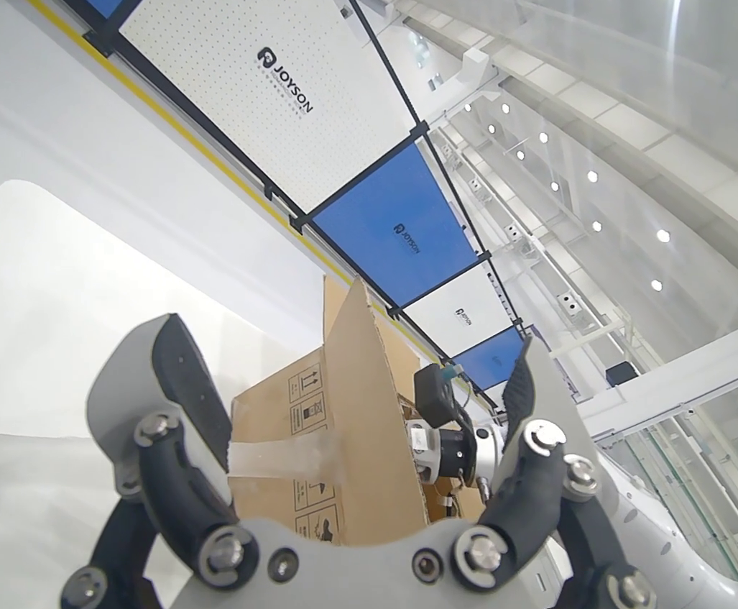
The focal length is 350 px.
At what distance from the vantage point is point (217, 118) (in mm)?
2000

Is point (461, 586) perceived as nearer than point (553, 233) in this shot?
Yes

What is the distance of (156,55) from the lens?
68.24 inches

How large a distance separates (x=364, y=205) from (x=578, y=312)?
787.3 cm

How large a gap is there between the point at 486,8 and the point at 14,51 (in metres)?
11.386

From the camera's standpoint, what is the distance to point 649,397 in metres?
5.688

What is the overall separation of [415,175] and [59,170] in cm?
206.7

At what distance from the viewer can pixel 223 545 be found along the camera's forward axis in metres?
0.072

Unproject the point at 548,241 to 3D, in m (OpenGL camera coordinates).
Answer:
(4.868, 1.711, -9.498)

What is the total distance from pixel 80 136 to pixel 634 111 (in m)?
9.899

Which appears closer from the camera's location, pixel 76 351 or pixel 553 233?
pixel 76 351

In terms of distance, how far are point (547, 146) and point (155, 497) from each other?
11266 mm

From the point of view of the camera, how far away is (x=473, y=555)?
7.3 cm

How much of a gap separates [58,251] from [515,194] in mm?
10950

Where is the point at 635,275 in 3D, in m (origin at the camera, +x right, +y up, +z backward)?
(6.493, 0.720, -8.390)

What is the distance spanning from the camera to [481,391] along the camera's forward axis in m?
5.280

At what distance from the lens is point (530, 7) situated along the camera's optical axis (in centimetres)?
821.1

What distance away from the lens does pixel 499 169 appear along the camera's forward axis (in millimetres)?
10218

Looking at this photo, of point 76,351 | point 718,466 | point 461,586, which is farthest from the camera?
point 718,466

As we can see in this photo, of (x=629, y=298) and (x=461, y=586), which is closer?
(x=461, y=586)

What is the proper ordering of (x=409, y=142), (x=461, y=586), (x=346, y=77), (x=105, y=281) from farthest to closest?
(x=409, y=142) > (x=346, y=77) > (x=105, y=281) > (x=461, y=586)

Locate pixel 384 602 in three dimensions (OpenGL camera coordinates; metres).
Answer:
(0.003, -0.065, -0.069)

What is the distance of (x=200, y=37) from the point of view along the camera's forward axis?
173.1cm
